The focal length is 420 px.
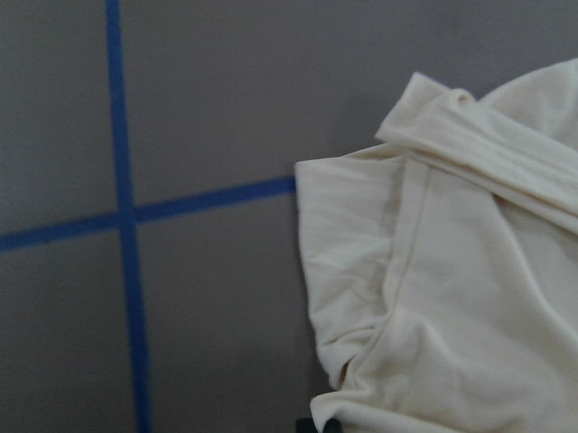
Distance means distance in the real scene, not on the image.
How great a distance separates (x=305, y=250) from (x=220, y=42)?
15.2cm

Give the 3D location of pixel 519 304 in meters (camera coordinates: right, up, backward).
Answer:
(0.115, -0.043, -0.209)

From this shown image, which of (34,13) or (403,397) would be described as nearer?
(403,397)

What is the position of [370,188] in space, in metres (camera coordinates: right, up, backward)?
(0.046, 0.017, -0.238)

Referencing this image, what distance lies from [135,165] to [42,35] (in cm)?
12.2

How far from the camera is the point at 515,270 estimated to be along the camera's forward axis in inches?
8.38

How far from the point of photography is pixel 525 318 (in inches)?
8.15

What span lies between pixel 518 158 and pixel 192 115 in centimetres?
19.2

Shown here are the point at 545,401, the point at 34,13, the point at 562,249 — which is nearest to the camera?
the point at 545,401

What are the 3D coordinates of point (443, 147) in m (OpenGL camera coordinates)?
(0.084, 0.039, -0.228)

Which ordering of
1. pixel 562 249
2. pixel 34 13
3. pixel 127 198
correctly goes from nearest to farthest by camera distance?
pixel 562 249 < pixel 127 198 < pixel 34 13

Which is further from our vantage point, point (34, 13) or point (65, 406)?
point (34, 13)

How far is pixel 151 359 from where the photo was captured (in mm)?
227

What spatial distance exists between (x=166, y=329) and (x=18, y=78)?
0.195 metres

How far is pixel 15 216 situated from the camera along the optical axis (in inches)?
9.86

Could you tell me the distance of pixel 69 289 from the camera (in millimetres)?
239

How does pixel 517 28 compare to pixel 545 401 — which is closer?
pixel 545 401

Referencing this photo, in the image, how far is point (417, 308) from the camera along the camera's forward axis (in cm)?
21.2

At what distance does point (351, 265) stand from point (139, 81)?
7.08 inches

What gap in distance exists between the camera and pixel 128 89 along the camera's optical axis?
0.271 meters

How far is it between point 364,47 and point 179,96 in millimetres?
123

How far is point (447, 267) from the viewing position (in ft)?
0.711

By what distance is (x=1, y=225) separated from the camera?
0.247m
